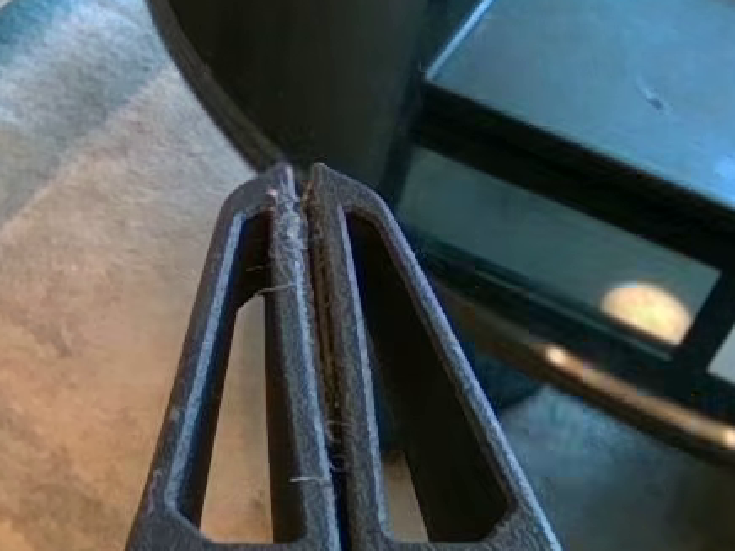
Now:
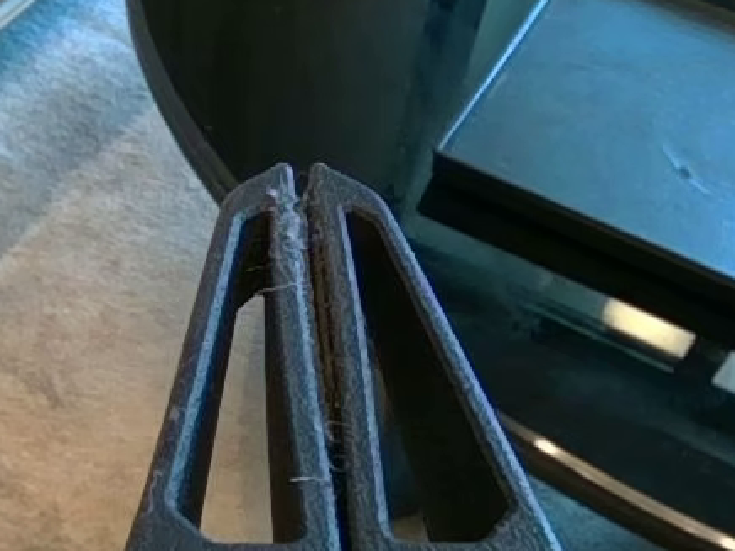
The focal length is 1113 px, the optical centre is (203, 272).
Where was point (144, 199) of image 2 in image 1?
[148, 164]
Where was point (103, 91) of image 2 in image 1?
[109, 63]
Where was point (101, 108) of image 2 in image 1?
[107, 79]
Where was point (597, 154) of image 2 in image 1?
[575, 85]
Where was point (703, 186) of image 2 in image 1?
[673, 114]
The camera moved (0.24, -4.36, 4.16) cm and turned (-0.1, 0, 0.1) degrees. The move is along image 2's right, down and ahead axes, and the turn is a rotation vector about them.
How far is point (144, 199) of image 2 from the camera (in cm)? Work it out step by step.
In image 1: (148, 164)
Lens distortion: small
Without the rotation = (148, 164) rotated by (0.1, 0, -0.1) degrees = (148, 162)
Parallax in y = 162 − 199 = -37 px
Pixels from centre = 162 − 272 = -110 px
Depth = (focal length × move down − pixels from centre × move ahead) ÷ parallax = (1113 × (-4.36) − (-110) × 4.16) ÷ (-37) = (-4852.68 − (-457.6)) ÷ (-37) = -4395.08 ÷ (-37) = 118.8 cm
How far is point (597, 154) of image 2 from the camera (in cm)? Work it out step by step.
In image 1: (575, 85)
Lens distortion: small
Without the rotation = (575, 85) rotated by (0.1, 0, -0.1) degrees = (575, 82)
Parallax in y = 82 − 154 = -72 px
Pixels from centre = 82 − 272 = -190 px
Depth = (focal length × move down − pixels from centre × move ahead) ÷ parallax = (1113 × (-4.36) − (-190) × 4.16) ÷ (-72) = (-4852.68 − (-790.4)) ÷ (-72) = -4062.28 ÷ (-72) = 56.4 cm
